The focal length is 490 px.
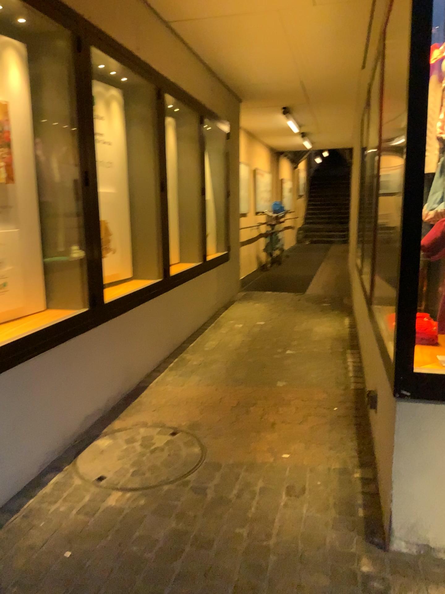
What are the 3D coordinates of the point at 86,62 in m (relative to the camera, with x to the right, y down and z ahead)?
(-0.73, -1.22, 2.64)

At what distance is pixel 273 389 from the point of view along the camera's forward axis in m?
3.36

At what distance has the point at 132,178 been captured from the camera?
3.79 meters

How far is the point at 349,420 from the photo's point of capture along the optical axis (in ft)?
9.39

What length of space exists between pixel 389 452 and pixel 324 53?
3822mm

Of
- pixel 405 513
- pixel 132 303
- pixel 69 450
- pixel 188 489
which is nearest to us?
pixel 405 513

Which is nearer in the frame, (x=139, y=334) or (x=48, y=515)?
(x=48, y=515)

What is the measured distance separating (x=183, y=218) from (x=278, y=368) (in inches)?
71.5

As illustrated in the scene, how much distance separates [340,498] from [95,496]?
3.45ft

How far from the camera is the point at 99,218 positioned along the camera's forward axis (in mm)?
3686

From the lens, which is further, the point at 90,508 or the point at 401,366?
the point at 90,508

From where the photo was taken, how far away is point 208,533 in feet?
6.17

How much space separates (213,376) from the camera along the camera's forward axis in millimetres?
3611

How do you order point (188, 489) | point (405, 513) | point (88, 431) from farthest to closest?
point (88, 431), point (188, 489), point (405, 513)

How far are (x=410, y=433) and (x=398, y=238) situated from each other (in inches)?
25.9

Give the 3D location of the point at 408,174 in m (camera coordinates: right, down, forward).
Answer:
(0.56, -0.35, 1.49)

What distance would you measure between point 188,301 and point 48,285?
2.12 m

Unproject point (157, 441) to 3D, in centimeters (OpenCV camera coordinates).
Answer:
(-34, 81, 264)

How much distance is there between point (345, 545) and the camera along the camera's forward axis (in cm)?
181

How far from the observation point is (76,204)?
2.70 metres

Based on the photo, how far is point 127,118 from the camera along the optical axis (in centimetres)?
370

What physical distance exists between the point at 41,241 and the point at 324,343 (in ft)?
8.73

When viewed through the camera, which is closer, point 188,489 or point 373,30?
point 188,489
